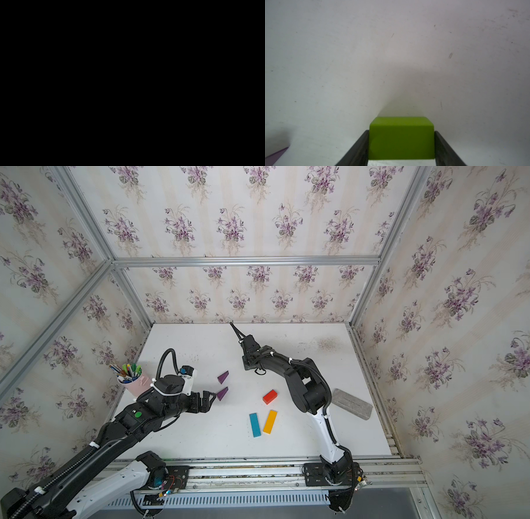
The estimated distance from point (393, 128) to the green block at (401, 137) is 1.0 centimeters.
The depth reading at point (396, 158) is 8.5 centimeters.
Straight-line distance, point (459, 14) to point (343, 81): 18.2 centimeters.
